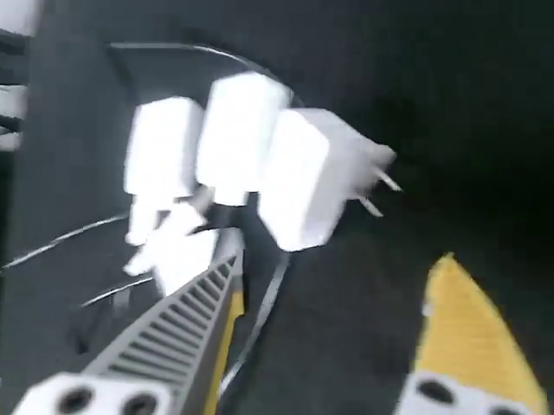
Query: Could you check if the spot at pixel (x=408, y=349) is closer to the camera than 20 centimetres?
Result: yes
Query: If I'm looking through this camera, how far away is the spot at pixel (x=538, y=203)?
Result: Maybe 12.5 centimetres.
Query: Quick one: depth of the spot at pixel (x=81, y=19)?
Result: Estimated at 30.5 centimetres.
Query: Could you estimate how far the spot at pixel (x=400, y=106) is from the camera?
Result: I'd estimate 15.2 centimetres.
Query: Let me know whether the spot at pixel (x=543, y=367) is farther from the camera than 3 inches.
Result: yes
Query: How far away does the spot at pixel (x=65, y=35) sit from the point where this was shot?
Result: Roughly 32.1 centimetres from the viewpoint.
